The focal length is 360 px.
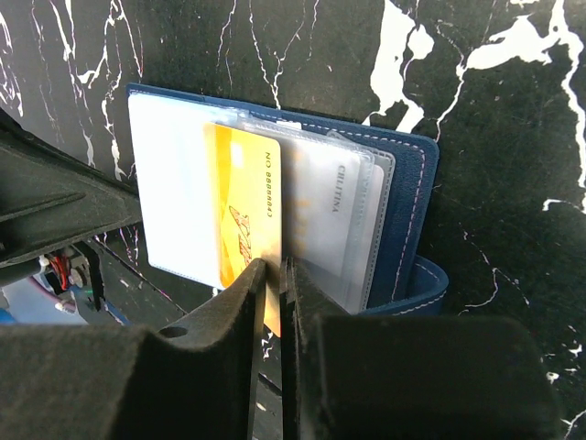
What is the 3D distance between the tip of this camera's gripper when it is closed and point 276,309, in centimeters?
2.3

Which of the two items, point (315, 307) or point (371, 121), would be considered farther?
point (371, 121)

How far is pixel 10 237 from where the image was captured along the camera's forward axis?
187mm

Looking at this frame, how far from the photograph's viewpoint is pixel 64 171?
187 mm

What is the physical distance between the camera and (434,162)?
112 mm

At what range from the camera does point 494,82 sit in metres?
0.097

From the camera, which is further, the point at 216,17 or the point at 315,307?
the point at 216,17

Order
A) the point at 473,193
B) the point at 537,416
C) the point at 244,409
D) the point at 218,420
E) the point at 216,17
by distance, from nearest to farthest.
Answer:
the point at 537,416 → the point at 218,420 → the point at 244,409 → the point at 473,193 → the point at 216,17

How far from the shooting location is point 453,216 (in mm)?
115

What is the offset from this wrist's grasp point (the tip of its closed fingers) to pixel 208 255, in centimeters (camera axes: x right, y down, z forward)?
(-3.6, -0.1, 3.5)

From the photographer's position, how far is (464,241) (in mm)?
116

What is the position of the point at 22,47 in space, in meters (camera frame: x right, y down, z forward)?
(-0.192, -0.125, 0.252)

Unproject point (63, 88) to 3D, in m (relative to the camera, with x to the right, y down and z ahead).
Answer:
(-0.153, -0.090, 0.238)

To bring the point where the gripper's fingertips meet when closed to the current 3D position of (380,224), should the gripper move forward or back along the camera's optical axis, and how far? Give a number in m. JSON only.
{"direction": "back", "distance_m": 0.025}

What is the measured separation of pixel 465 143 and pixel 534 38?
0.097ft

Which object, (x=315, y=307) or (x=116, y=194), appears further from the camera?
(x=116, y=194)

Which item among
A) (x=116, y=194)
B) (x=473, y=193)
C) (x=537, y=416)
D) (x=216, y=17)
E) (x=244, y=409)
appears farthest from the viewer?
(x=116, y=194)

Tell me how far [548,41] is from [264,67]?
0.091 metres

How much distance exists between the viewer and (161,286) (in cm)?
25.1

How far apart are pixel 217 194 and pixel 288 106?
5.2 centimetres

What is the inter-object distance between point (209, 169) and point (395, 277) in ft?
0.300

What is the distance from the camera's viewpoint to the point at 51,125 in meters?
0.267

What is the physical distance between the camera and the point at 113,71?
0.198 m

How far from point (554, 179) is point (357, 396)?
94mm

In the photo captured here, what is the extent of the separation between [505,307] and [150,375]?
0.115 metres

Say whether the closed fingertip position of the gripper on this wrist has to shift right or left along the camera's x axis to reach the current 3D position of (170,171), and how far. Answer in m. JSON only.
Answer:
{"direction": "left", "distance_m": 0.052}

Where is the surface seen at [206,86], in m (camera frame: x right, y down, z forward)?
(-0.039, -0.061, 0.160)
